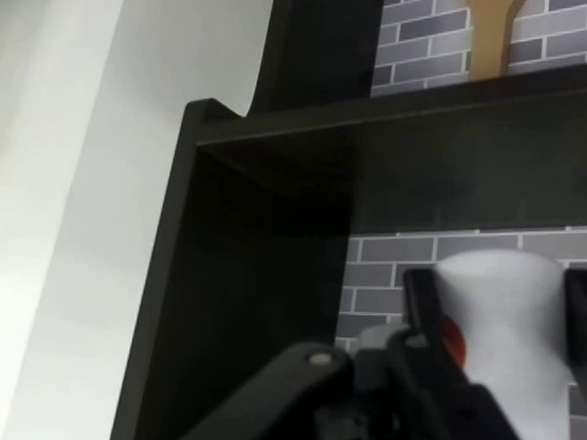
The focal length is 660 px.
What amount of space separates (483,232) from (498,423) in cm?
23.8

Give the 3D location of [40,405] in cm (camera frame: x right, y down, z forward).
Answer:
(-18.4, 13.8, 51.4)

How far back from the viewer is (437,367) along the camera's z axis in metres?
0.114

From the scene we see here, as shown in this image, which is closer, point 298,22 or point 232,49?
point 298,22

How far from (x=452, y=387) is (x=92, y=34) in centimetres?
56.7

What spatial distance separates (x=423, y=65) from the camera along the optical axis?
376 mm

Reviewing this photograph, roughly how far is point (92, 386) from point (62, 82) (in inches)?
10.26

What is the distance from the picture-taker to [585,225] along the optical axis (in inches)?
11.31

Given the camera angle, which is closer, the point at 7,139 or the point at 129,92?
the point at 129,92

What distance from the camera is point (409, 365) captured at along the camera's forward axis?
115 millimetres

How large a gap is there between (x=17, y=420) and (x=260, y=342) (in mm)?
288

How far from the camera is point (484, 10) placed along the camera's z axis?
1.158 feet

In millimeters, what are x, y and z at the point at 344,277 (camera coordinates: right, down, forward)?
(29, 32, 363)

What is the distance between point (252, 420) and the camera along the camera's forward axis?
0.103 m

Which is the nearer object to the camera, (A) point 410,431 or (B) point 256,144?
(A) point 410,431

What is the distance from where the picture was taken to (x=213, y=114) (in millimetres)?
279

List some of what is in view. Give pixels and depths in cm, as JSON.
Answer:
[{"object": "shelf", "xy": [572, 150], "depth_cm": 21.9}]

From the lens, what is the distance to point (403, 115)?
0.220 m
